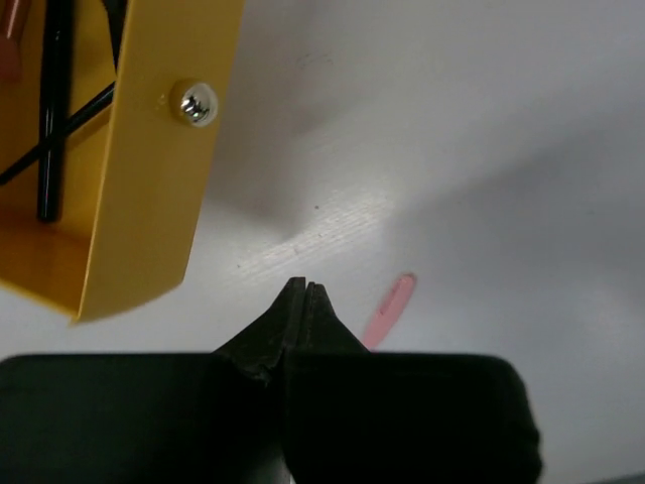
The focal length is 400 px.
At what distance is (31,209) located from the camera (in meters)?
0.260

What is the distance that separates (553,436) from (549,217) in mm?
166

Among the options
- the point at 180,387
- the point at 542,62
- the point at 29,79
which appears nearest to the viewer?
the point at 180,387

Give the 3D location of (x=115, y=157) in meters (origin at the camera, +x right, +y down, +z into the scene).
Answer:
(-0.086, -0.037, 0.164)

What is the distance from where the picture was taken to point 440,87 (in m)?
0.281

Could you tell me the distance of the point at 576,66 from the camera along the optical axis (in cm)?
25.8

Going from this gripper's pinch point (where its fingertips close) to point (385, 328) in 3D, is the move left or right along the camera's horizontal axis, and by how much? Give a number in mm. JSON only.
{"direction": "right", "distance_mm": 56}

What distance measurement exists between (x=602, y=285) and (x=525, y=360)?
0.075 meters

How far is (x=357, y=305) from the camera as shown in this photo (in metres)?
0.321

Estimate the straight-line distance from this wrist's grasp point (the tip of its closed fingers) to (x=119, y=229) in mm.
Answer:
94

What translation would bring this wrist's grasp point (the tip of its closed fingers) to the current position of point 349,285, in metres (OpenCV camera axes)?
(0.028, 0.016, 0.171)

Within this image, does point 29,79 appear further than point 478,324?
No

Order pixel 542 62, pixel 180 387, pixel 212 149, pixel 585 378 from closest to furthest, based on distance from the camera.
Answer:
pixel 180 387 < pixel 212 149 < pixel 542 62 < pixel 585 378

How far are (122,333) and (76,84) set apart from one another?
23.7cm

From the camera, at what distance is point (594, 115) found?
260 millimetres

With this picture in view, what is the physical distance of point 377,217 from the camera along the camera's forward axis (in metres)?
0.306

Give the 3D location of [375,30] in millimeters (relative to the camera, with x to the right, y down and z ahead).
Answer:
(39, -157, 287)

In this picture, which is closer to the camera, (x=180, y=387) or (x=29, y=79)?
(x=180, y=387)

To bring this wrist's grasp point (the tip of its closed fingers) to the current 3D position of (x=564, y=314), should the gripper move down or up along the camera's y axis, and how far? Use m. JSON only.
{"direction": "down", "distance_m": 0.032}

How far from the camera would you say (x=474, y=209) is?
0.288 m

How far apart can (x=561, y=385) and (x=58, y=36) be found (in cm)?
41.1

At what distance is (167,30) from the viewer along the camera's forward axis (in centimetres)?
16.6

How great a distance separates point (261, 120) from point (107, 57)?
0.377 ft

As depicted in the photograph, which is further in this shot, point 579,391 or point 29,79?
point 579,391

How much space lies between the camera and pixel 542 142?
270 mm

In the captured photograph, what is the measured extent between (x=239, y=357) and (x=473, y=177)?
253mm

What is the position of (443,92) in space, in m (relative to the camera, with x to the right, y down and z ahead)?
(0.087, -0.110, 0.281)
